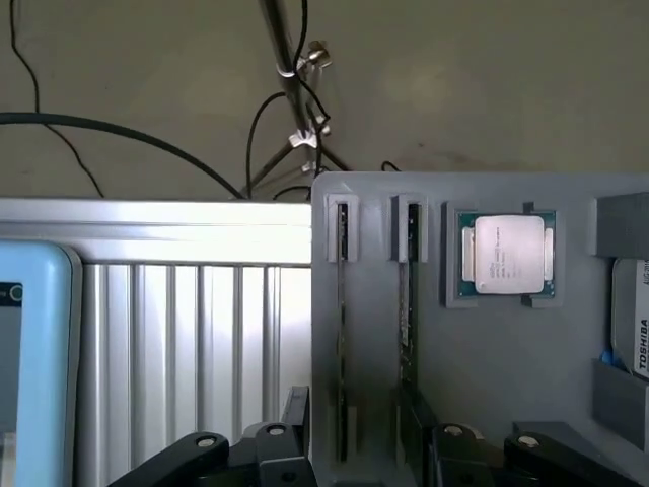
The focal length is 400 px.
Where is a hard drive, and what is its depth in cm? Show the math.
Pixel: (633, 326)
Opposite edges: (630, 259), (630, 371)
Size in pixels = 371 - 259 = 112 px
Physical size ≈ 5.9 cm
Distance = focal length · physical size / size in pixels = 400 · 5.9 / 112 = 21.1 cm
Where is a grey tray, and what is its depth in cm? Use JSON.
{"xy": [488, 365], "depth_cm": 22.7}
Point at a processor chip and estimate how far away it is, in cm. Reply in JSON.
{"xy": [506, 255], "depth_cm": 21.2}
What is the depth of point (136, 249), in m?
0.23
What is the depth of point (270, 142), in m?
1.08
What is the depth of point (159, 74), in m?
1.08
